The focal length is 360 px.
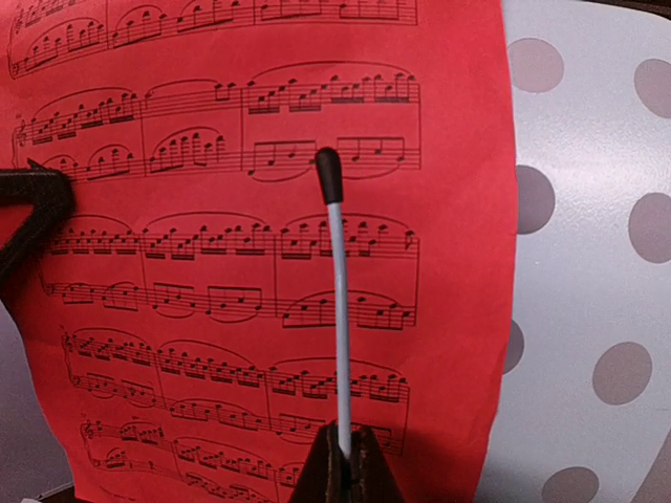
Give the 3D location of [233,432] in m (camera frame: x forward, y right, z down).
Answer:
(0.110, -0.038, 0.065)

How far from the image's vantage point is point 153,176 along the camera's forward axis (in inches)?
4.13

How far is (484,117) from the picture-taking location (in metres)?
0.09

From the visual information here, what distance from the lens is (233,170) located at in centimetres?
9.9

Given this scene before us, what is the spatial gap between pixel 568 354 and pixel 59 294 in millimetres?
187

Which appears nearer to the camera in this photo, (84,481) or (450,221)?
(450,221)

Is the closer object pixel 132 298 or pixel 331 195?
pixel 331 195

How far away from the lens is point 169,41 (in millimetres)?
98

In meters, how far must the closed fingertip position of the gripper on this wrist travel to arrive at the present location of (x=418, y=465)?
0.03

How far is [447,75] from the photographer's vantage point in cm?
9.1

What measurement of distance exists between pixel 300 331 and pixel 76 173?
103mm

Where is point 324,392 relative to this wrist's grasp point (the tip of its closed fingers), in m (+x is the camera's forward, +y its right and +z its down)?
(0.010, -0.007, -0.011)

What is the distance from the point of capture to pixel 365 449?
0.08 m

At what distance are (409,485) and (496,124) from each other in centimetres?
11.3

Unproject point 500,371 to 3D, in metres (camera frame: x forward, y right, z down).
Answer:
(0.091, 0.046, 0.035)

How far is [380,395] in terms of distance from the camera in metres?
0.10

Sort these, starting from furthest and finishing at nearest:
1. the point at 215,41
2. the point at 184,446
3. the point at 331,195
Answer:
the point at 184,446
the point at 215,41
the point at 331,195

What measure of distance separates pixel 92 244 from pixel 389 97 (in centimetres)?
11.5

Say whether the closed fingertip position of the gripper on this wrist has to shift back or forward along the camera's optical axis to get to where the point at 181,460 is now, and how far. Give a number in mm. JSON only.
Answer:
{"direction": "forward", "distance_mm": 27}

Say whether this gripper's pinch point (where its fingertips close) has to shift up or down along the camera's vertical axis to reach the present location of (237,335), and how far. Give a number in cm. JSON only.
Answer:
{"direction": "up", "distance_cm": 2.8}

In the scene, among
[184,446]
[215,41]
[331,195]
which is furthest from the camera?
[184,446]

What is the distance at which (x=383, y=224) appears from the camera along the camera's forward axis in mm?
93

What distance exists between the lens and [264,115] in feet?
0.31

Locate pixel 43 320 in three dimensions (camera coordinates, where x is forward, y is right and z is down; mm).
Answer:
(119, -133, 32)

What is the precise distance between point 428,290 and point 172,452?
0.397 feet

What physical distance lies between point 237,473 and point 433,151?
5.14 inches

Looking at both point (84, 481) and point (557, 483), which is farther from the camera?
point (84, 481)
